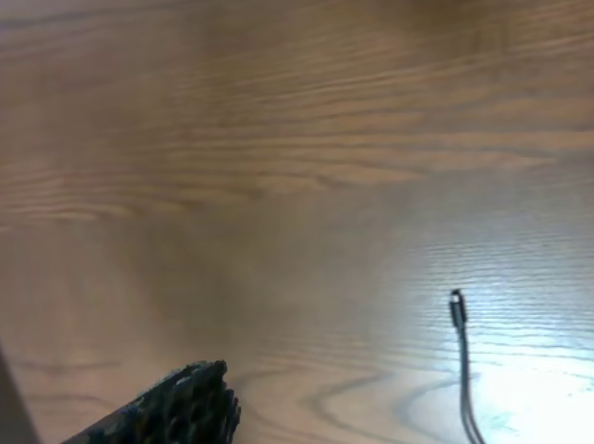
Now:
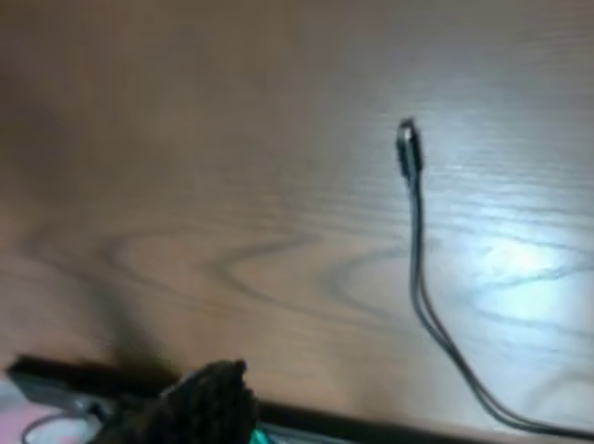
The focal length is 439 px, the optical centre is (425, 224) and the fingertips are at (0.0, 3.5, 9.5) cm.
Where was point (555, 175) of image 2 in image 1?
[555, 322]
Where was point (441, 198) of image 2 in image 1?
[479, 341]
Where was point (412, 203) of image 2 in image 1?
[459, 344]
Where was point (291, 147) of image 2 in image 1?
[378, 308]
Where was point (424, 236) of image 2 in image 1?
[469, 369]
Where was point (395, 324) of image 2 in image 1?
out of view
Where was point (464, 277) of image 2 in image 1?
[500, 401]
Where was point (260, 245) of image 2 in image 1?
[349, 381]
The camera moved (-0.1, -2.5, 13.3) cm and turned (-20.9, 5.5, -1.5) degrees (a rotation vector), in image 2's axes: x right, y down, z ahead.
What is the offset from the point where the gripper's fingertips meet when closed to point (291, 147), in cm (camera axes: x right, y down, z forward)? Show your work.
Same point in image 1: (378, 308)
Lens distortion: small
With the camera's turn undone = (378, 308) rotated by (20.9, -5.5, 1.5) degrees = (334, 144)
Parallax in x = 334 − 291 = 43 px
Pixels from centre = 334 − 425 = -91 px
Depth = (focal length × move right − pixels from centre × move ahead) ÷ parallax = (439 × (-0.1) − (-91) × 13.3) ÷ 43 = (-43.9 − (-1210.3)) ÷ 43 = 1166.4 ÷ 43 = 27.1 cm
Right of the camera = (x − centre x) × depth ÷ focal length = (291 − 425) × 27.1 ÷ 439 = -8.3 cm
Down from the camera = (y − centre y) × depth ÷ focal length = (147 − 224) × 27.1 ÷ 439 = -4.8 cm
Offset = (right, down, depth) − fingertips = (-8.3, -4.8, 27.1) − (0.0, 3.5, 9.5) = (-8.3, -8.3, 17.6) cm
Between the fingers? no
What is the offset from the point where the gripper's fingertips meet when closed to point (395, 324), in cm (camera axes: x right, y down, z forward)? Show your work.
Same point in image 1: out of view, so can't triangulate
Depth ≈ 32.2 cm
Right of the camera = (x − centre x) × depth ÷ focal length = (395 − 425) × 32.2 ÷ 439 = -2.2 cm
Down from the camera = (y − centre y) × depth ÷ focal length = (324 − 224) × 32.2 ÷ 439 = 7.3 cm
Offset = (right, down, depth) − fingertips = (-2.2, 7.3, 32.2) − (0.0, 3.5, 9.5) = (-2.2, 3.8, 22.7) cm
Between the fingers? no
